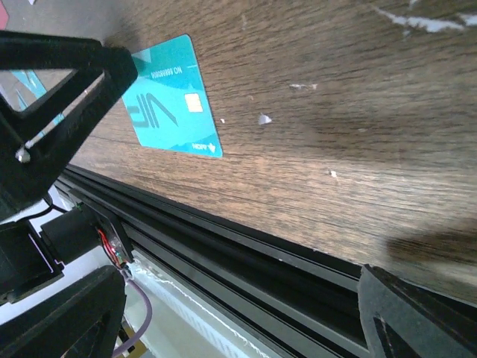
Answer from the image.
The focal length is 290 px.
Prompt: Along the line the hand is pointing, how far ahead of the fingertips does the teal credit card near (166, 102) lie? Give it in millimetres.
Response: 80 millimetres

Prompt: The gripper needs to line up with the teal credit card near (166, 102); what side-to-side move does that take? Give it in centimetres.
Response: left 3.9 centimetres

